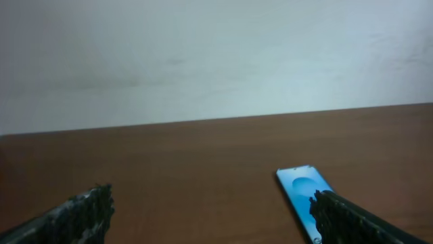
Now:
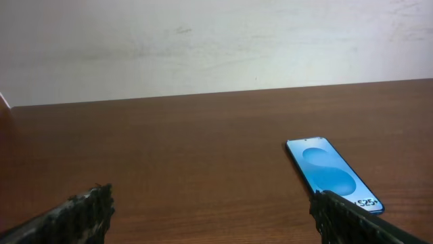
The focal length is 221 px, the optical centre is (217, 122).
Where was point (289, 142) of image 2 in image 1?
[279, 172]
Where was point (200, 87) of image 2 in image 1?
[196, 114]
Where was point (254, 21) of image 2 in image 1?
[247, 52]
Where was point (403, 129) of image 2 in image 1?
[391, 157]
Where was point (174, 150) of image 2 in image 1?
[168, 179]
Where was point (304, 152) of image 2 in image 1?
[293, 182]
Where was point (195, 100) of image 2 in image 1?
[191, 127]
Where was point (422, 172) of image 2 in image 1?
[408, 203]
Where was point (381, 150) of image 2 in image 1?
[369, 180]
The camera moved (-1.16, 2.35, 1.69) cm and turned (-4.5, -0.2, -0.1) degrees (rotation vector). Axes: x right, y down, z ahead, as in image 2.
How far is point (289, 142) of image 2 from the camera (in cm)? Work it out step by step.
Match in image 1: (279, 172)
Lens distortion: small
Without the rotation = (279, 172) rotated by (4.5, 0.2, 0.1) degrees = (279, 154)
Disparity in y = 154 - 142 = 12 px
Pixels from centre = 154 - 122 = 32 px
Depth = (focal length * move down - pixels from centre * move ahead) / disparity = (221 * 2.35 - 32 * 1.69) / 12 = (519.35 - 54.08) / 12 = 465.27 / 12 = 38.8 cm
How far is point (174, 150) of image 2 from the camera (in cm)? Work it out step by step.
Match in image 1: (168, 179)
Lens distortion: small
Without the rotation = (168, 179) rotated by (4.5, 0.2, 0.1) degrees = (170, 161)
Disparity in y = 161 - 150 = 11 px
Pixels from centre = 161 - 122 = 39 px
Depth = (focal length * move down - pixels from centre * move ahead) / disparity = (221 * 2.35 - 39 * 1.69) / 11 = (519.35 - 65.91) / 11 = 453.44 / 11 = 41.2 cm
